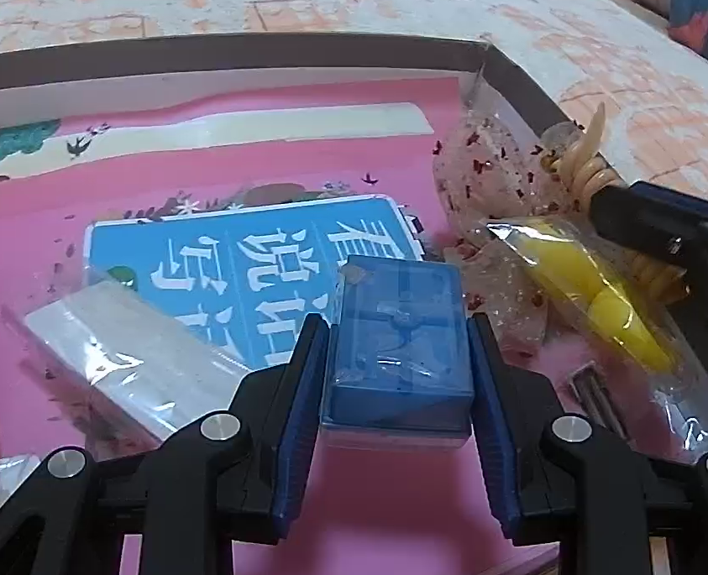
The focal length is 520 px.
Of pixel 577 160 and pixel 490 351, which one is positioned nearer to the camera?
pixel 490 351

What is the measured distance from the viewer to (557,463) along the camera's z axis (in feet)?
0.248

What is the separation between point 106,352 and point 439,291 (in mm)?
90

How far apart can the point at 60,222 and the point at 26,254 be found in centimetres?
1.9

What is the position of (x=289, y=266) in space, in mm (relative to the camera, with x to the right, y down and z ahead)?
(-23, -7, 180)

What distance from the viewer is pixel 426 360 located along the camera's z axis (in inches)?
4.13

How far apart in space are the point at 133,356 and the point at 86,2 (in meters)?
0.287

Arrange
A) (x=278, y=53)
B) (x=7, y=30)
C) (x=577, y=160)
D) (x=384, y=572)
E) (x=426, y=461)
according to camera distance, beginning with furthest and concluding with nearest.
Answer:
(x=7, y=30) → (x=278, y=53) → (x=577, y=160) → (x=426, y=461) → (x=384, y=572)

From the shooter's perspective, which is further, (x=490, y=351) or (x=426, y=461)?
(x=426, y=461)

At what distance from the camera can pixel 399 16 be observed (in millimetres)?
325

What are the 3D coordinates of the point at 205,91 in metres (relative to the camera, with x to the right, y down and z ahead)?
(-0.071, -0.089, 0.224)

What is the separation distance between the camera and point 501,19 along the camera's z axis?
0.369m

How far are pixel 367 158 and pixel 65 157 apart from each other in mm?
136

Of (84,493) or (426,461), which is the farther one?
(426,461)

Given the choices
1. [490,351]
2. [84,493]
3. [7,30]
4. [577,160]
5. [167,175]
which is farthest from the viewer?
[7,30]

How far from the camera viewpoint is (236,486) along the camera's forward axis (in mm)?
73

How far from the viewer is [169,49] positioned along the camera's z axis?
0.205 meters

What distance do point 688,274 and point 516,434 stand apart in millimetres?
80

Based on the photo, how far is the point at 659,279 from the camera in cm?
14.0

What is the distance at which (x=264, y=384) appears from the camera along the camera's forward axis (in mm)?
97

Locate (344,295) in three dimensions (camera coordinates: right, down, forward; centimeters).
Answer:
(-0.2, 0.2, 11.8)

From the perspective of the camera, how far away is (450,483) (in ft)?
0.470

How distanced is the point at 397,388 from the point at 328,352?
0.019m
